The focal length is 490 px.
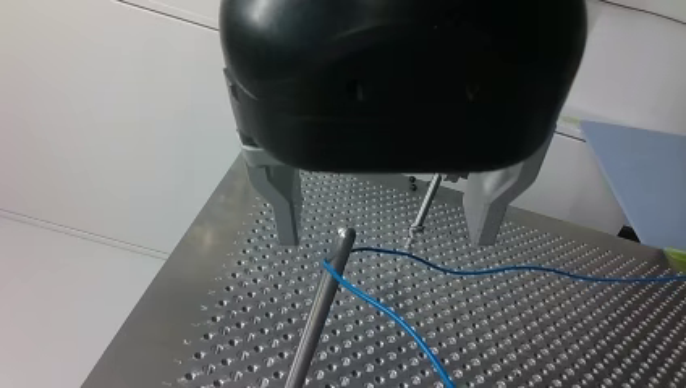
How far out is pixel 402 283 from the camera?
1.699 ft

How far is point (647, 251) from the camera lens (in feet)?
2.597

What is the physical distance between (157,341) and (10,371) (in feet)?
2.970

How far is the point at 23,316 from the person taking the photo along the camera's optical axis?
115.2 centimetres

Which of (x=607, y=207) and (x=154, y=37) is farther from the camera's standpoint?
(x=607, y=207)

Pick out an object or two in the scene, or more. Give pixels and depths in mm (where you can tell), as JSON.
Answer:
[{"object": "thin blue cable", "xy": [381, 304]}, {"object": "slim steel post", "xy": [319, 311], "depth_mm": 294}]

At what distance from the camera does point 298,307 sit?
1.453 ft

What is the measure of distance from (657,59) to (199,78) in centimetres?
120.3

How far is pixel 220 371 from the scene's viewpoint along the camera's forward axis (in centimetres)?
35.9

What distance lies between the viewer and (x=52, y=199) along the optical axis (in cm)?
137.0

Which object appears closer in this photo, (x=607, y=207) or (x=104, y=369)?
(x=104, y=369)

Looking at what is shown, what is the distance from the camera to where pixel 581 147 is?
1206mm

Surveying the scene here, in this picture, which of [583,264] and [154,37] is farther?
[154,37]

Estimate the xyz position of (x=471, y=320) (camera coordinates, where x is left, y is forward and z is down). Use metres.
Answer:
(-0.124, 0.498, 0.113)

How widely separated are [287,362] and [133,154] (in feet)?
3.522

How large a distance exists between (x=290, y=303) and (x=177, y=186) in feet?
3.237

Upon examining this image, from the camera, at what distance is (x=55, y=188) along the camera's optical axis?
4.437 ft

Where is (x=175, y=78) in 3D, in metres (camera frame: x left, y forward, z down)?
(0.415, 1.182, -0.314)
